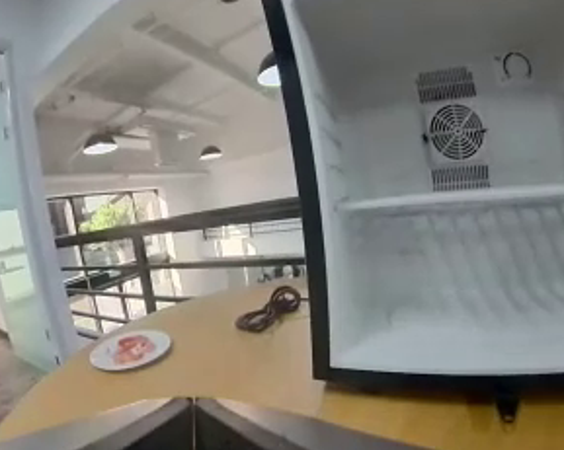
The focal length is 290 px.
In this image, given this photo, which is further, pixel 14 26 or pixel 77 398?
pixel 14 26

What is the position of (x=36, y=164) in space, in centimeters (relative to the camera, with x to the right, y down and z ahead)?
(-146.6, -41.9, 139.8)

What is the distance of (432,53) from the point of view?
433 millimetres

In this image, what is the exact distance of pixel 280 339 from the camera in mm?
478

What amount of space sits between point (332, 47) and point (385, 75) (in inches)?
4.76

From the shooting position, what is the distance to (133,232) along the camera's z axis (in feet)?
4.41

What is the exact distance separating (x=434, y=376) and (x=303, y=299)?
15.15 inches

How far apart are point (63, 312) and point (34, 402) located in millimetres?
1575

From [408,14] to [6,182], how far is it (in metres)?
2.13

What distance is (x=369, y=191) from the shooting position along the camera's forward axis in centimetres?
49.5

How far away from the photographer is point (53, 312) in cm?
139.6

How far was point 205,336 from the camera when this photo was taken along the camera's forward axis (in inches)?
20.01

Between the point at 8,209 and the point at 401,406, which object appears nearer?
the point at 401,406

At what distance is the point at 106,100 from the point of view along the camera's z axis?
3796 mm

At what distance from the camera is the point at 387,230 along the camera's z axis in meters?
0.49

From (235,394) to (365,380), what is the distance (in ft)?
0.51

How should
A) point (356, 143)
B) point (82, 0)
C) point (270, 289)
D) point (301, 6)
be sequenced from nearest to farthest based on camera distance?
point (301, 6)
point (356, 143)
point (270, 289)
point (82, 0)

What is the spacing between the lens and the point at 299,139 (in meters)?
0.31

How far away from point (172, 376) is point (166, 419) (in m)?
0.35

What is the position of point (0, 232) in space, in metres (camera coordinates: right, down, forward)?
(-1.930, 0.010, 1.468)

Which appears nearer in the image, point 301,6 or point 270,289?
point 301,6

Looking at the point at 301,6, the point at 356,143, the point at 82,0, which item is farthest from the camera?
the point at 82,0

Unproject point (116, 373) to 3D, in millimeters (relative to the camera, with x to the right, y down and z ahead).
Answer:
(-248, 234, 375)
